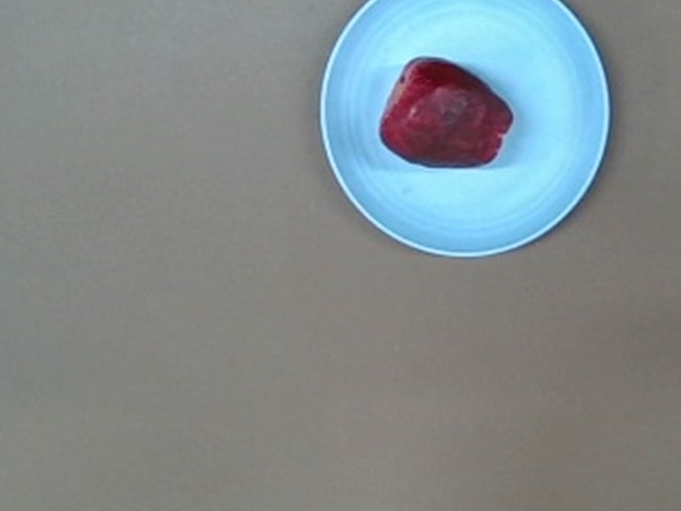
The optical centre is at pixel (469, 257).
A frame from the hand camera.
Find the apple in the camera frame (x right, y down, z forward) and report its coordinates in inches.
[-0.6, -3.6, 21.6]

